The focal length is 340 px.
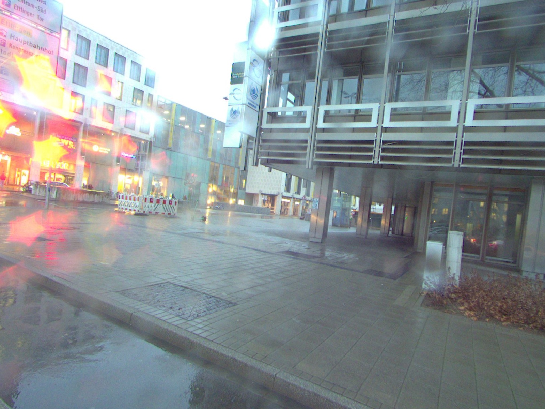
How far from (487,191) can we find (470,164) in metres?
4.39

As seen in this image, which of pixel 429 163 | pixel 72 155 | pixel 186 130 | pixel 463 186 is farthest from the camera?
pixel 186 130

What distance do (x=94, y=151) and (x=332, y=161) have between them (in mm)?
43873

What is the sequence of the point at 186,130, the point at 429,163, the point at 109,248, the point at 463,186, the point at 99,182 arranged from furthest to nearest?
the point at 186,130, the point at 99,182, the point at 463,186, the point at 429,163, the point at 109,248

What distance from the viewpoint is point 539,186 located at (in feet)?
34.6

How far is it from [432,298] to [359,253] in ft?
19.9

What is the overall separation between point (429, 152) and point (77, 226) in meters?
12.2

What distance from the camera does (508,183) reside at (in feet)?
42.1

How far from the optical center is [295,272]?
24.4 feet

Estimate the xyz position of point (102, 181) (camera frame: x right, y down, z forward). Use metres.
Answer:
(-25.65, -3.27, 51.23)

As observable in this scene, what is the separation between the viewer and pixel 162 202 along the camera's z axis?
20.0m

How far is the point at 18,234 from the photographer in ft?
28.6

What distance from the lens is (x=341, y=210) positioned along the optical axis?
42622 millimetres

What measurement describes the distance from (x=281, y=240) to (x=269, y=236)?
1.23 metres

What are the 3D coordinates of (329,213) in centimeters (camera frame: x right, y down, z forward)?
(244, 35, 1433)

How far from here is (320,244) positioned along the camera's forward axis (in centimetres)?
1383

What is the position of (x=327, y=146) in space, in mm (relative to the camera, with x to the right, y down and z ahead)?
(2064, -2061, 12536)

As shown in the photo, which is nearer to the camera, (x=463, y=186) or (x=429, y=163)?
(x=429, y=163)

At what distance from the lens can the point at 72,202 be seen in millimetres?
24095

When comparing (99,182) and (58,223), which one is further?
(99,182)

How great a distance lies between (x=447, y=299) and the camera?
5931 mm

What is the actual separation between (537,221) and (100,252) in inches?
496

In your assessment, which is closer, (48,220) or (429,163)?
(429,163)
